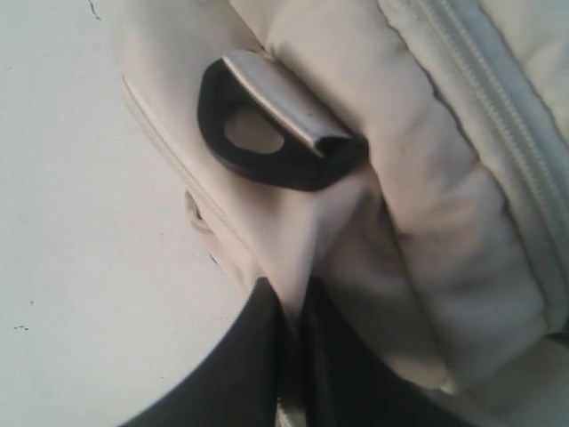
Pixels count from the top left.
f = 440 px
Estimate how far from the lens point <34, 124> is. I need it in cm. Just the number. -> 29.2
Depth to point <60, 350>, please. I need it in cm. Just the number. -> 26.3
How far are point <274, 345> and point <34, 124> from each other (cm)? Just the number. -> 27.5
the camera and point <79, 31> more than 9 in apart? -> Yes.
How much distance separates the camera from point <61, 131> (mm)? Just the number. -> 292
